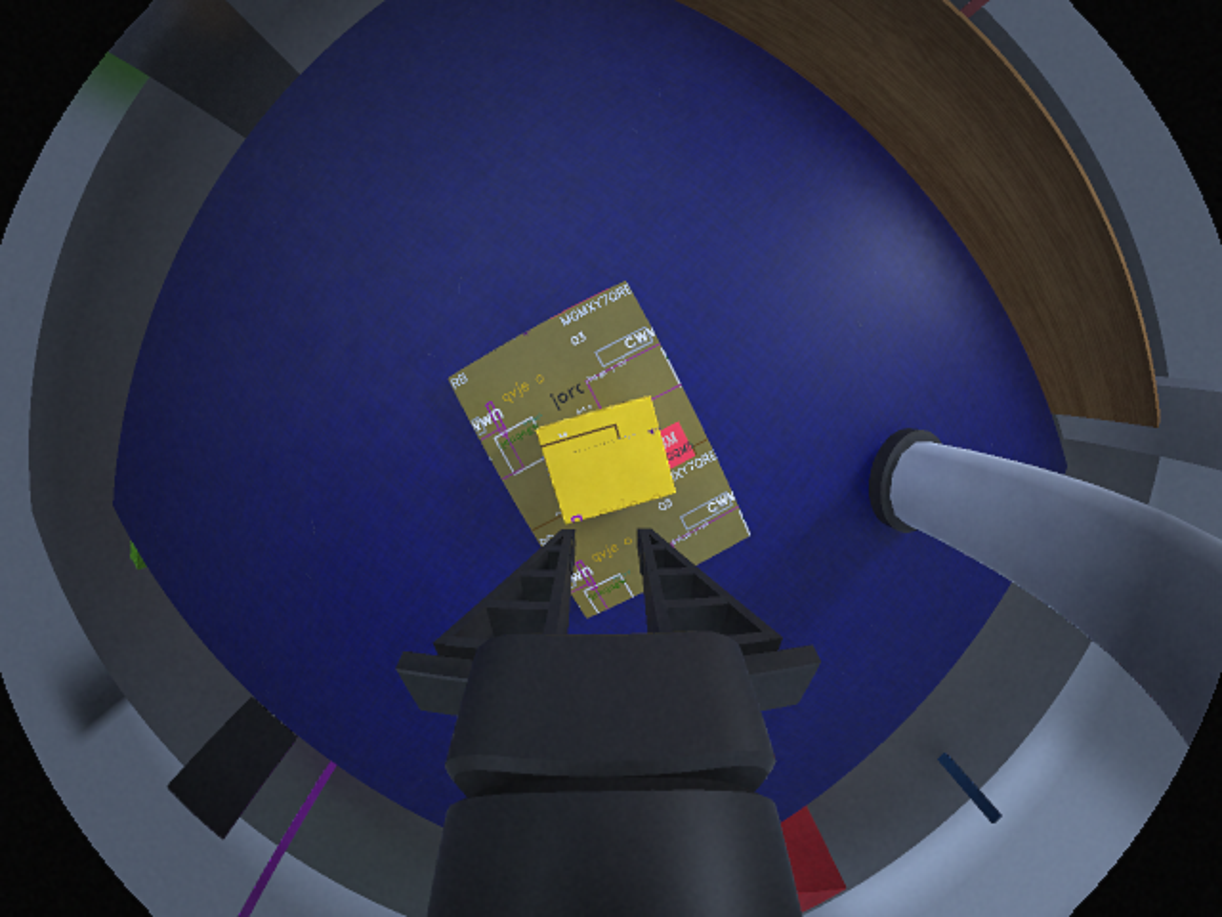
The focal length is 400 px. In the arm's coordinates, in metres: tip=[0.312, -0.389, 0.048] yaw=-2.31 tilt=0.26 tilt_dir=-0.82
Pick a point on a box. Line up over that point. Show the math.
Box: pixel (606, 459)
Where the gripper would land: (601, 472)
Offset right in the image ≈ 0.003 m
Offset up in the image ≈ 0.008 m
Image right, in the arm's axes = (cos(yaw), sin(yaw)) = (cos(-2.31), sin(-2.31)) = (-0.674, -0.739)
Image up, in the arm's axes = (-sin(yaw), cos(yaw)) = (0.739, -0.674)
Move = offset right × image right + offset up × image up = 0.003 × (-0.674, -0.739) + 0.008 × (0.739, -0.674) = (0.004, -0.008) m
New position = tip + move = (0.312, -0.389) + (0.004, -0.008) = (0.316, -0.397) m
Length of the move = √(0.004² + (-0.008)²) = 0.009 m
Lined up already (within 0.02 m)? 0.009 < 0.02, so yes
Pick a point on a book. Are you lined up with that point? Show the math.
Book: pixel (577, 381)
Where the gripper would land: (601, 472)
Offset right in the image ≈ -0.014 m
Offset up in the image ≈ 0.055 m
Image right, in the arm's axes = (cos(yaw), sin(yaw)) = (cos(-2.31), sin(-2.31)) = (-0.674, -0.739)
Image up, in the arm's axes = (-sin(yaw), cos(yaw)) = (0.739, -0.674)
Move = offset right × image right + offset up × image up = -0.014 × (-0.674, -0.739) + 0.055 × (0.739, -0.674) = (0.050, -0.027) m
New position = tip + move = (0.312, -0.389) + (0.050, -0.027) = (0.362, -0.416) m
Length of the move = √(0.050² + (-0.027)²) = 0.057 m
Lined up (within 0.02 m)? 0.057 ≥ 0.02, so no
